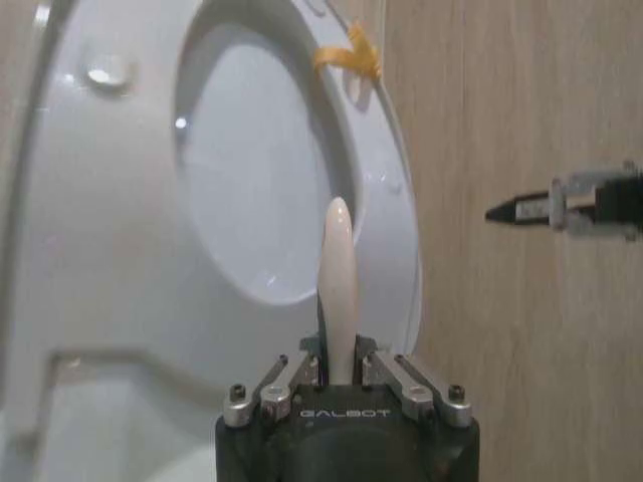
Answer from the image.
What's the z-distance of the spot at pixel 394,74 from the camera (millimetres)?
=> 937 mm
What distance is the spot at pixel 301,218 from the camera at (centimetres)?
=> 37.9 cm
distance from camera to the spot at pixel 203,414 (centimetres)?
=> 27.7 cm
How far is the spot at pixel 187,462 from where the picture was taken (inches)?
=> 10.6 in
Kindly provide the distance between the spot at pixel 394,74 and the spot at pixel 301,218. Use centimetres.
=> 69.5 cm
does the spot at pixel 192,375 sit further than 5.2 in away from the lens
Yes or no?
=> Yes
